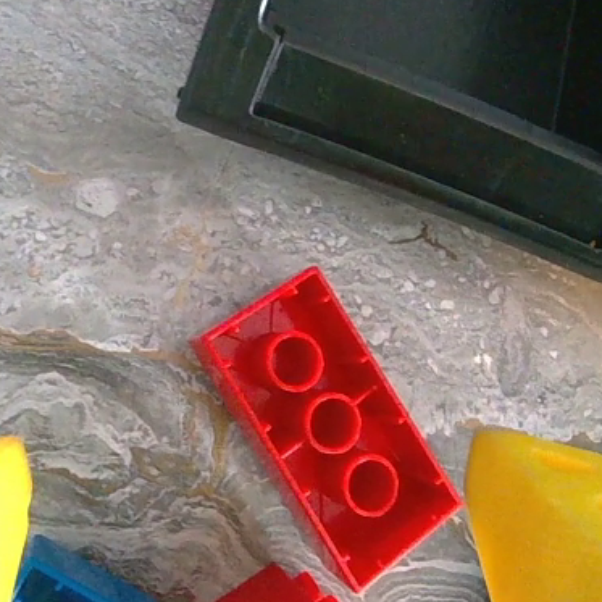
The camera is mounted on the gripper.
Horizontal move in the image needed to bring the red lego at column 289, row 363 to the blue lego at column 60, row 585: left.
In image terms, the vertical direction the blue lego at column 60, row 585 must move to reach the red lego at column 289, row 363 is up.
